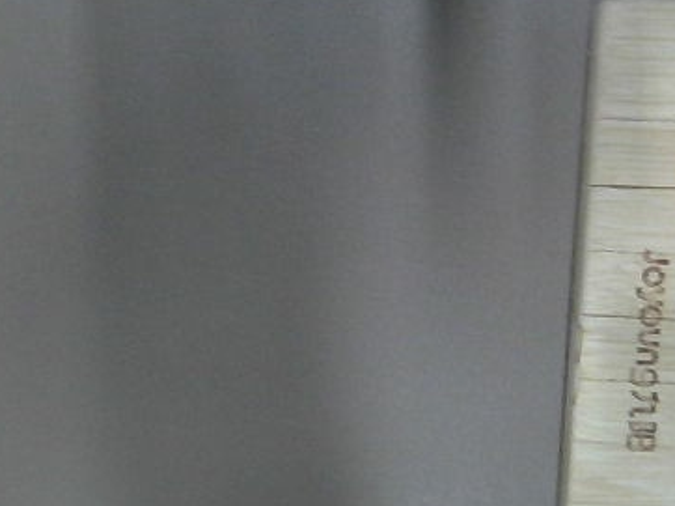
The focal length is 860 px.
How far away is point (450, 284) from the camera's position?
317 millimetres

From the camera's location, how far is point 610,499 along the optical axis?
299mm

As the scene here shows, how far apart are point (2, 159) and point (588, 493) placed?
24.7cm

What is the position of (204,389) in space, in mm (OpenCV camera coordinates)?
(-50, 52, 325)

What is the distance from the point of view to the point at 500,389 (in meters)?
0.32

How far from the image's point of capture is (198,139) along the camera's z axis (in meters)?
0.32

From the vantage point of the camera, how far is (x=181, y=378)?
0.33 meters

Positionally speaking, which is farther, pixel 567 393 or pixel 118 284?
pixel 118 284

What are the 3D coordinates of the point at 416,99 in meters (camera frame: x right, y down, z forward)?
(0.029, -0.055, 0.316)

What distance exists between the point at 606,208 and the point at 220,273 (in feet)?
0.46

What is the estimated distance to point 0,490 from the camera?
332 millimetres

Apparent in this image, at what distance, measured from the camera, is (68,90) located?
1.068 ft

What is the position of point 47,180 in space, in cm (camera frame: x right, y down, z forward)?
(-10.8, -2.7, 32.7)

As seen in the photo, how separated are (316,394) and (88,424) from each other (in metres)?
0.09

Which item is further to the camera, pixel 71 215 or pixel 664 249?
pixel 71 215

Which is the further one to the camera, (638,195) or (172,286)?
(172,286)

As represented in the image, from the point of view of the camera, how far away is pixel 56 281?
0.33 metres

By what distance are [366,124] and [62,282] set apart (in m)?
0.13

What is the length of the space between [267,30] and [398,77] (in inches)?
1.99

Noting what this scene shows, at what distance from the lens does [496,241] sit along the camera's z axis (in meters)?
0.32

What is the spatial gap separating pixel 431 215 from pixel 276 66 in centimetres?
7.8
